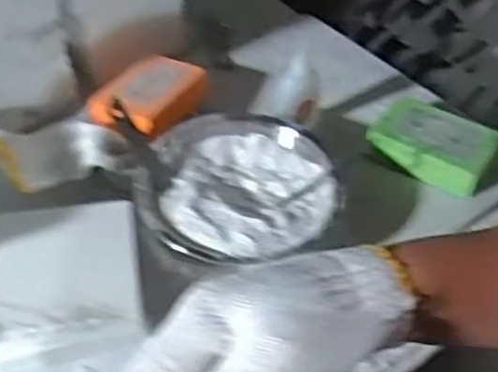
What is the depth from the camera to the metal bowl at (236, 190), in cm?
55.2
